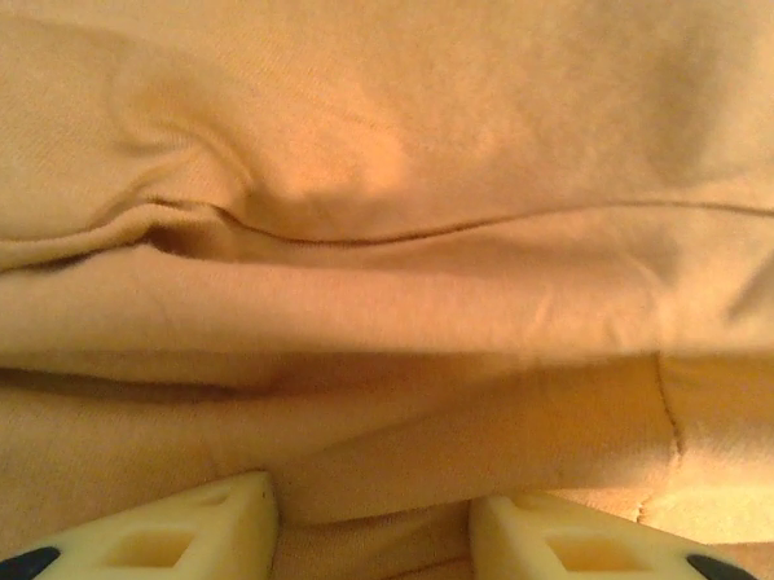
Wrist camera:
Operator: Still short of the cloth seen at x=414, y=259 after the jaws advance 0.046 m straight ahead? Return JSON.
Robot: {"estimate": false}
